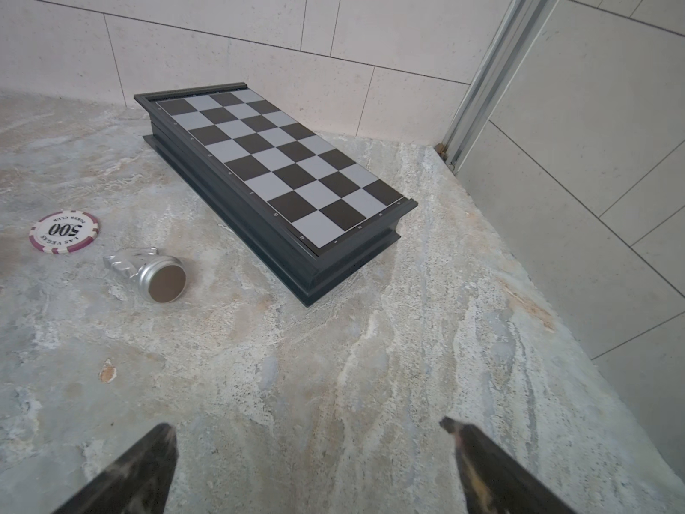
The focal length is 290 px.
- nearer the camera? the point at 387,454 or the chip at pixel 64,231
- The point at 387,454 is the nearer one.
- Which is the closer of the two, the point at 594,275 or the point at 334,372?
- The point at 334,372 is nearer the lens.
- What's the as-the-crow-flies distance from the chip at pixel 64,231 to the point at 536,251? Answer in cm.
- 46.2 cm or so.
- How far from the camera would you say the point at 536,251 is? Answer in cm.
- Roughly 36.8 cm.
